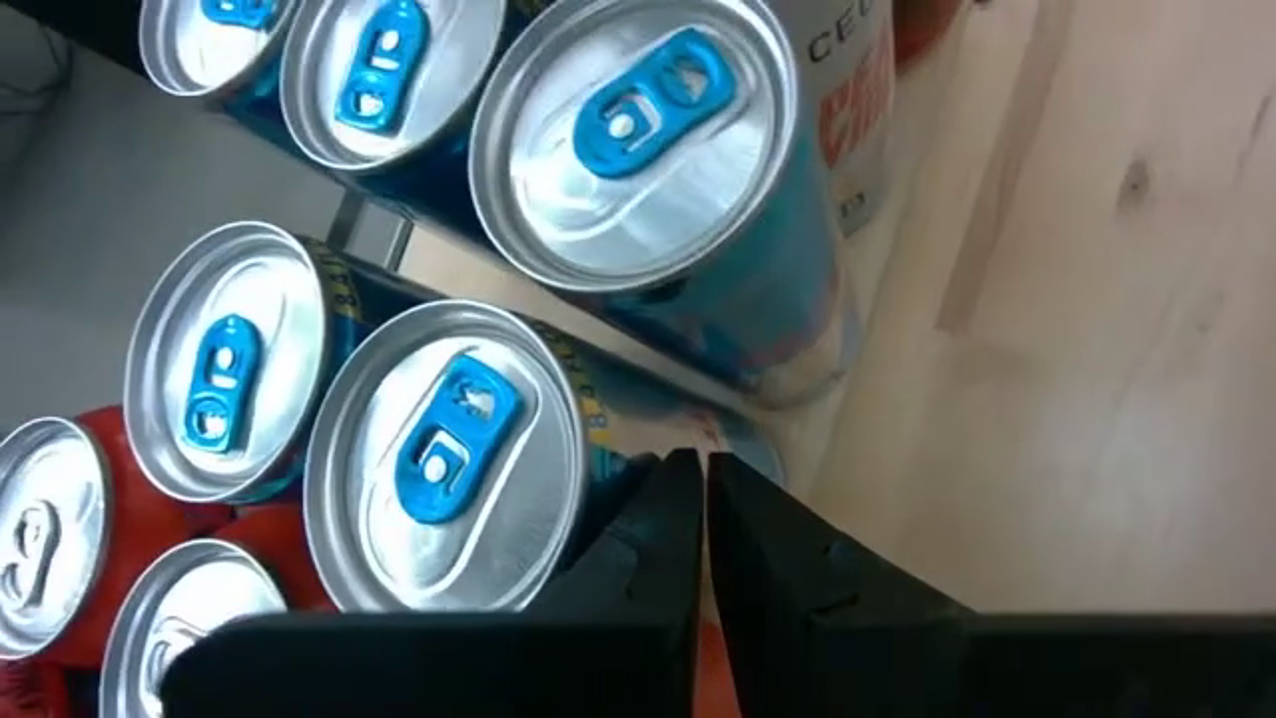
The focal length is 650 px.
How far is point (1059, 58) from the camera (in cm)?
24.2
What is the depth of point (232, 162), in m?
1.74
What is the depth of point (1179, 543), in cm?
20.4
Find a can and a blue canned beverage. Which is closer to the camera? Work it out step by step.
Can: pixel (264, 308), depth ≈ 11.5 cm
Blue canned beverage: pixel (644, 178), depth ≈ 9.2 cm
Comparison: 9.2 < 11.5
Closer to the camera: blue canned beverage
